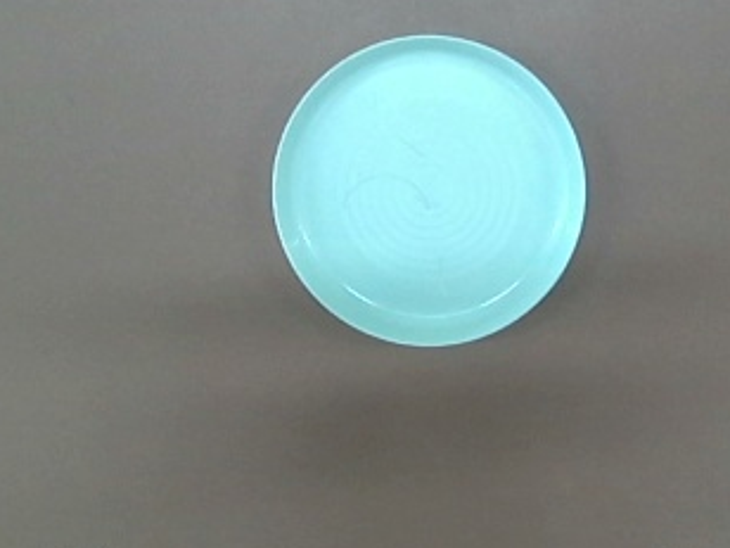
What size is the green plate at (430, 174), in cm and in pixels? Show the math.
True size ≈ 18.5 cm
Edges: (273, 190), (584, 190)
Apparent size = 584 - 273 = 311 px
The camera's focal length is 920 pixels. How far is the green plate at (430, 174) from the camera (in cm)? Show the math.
Distance = focal length · true size / apparent size = 920 · 18.5 / 311 = 54.7 cm
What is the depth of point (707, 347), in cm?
57.4
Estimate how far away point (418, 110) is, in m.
0.55
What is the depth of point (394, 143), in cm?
55.2
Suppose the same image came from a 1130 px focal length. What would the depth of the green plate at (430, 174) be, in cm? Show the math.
Distance = focal length · true size / apparent size = 1130 · 18.5 / 311 = 67.2 cm
